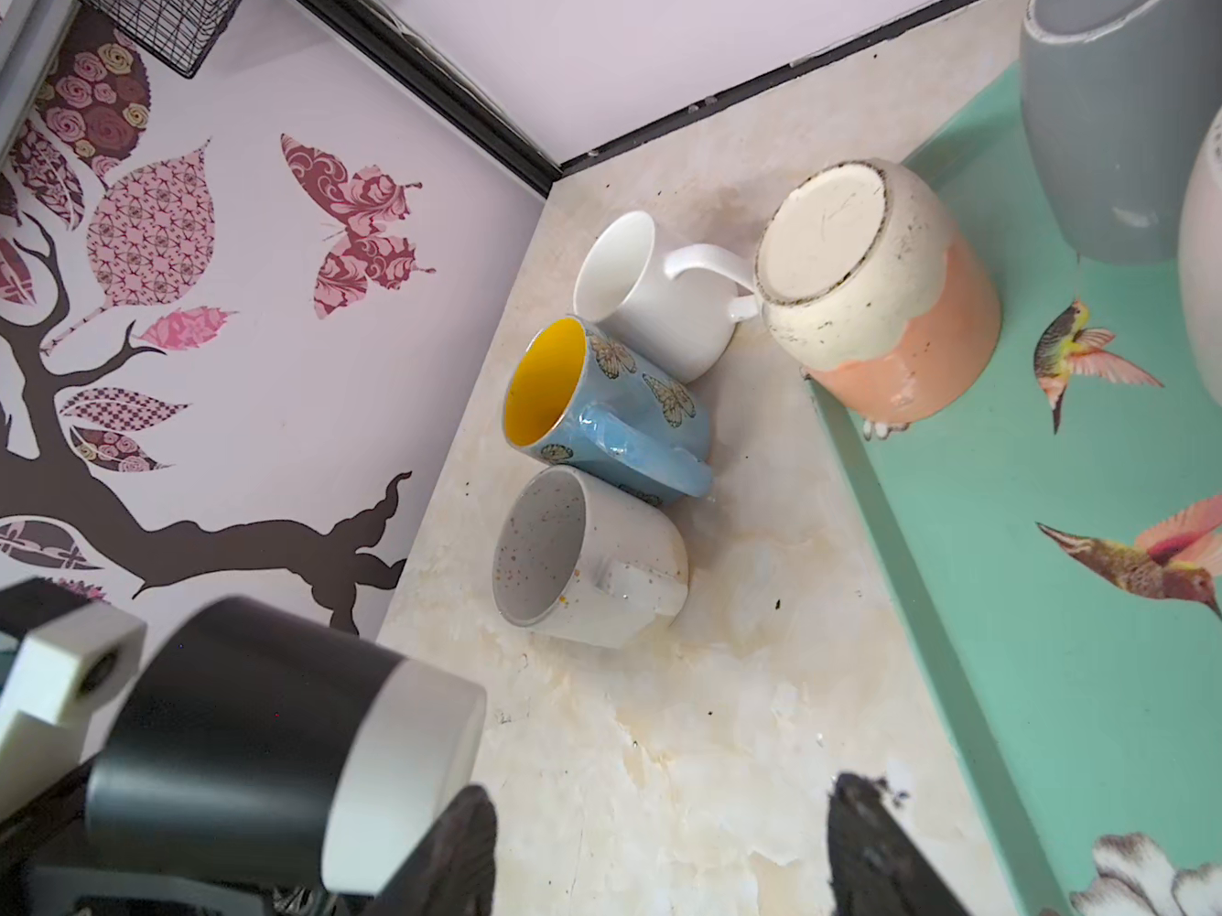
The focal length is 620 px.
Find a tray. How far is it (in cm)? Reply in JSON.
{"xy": [1124, 726], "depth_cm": 21.6}
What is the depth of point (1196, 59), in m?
0.19
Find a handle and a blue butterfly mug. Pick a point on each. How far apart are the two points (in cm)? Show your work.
Handle: pixel (673, 467), depth ≈ 34.2 cm
Blue butterfly mug: pixel (600, 413), depth ≈ 33.6 cm
Difference across the image ≈ 4.9 cm
Depth difference = 34.2 - 33.6 = 0.6 cm
Straight-line distance = √(difference across the image² + depth difference²) = √(4.9² + 0.6²) = 4.9 cm
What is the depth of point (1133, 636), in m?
0.22
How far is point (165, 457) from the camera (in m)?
0.61
